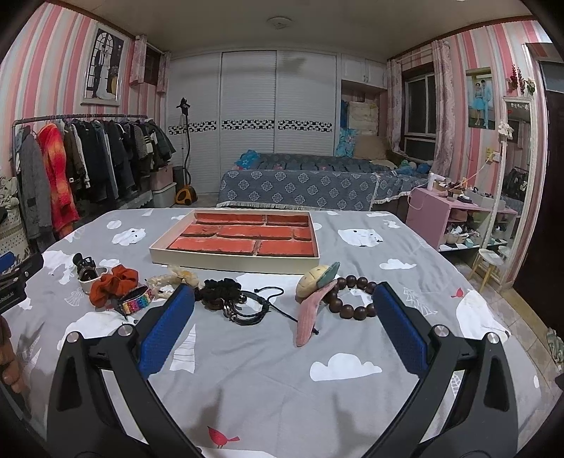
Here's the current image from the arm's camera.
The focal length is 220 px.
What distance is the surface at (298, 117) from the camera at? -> 328.7 cm
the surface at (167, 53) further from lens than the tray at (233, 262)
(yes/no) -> yes
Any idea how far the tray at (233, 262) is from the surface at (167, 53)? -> 406.8 cm
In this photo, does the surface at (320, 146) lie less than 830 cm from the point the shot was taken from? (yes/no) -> yes
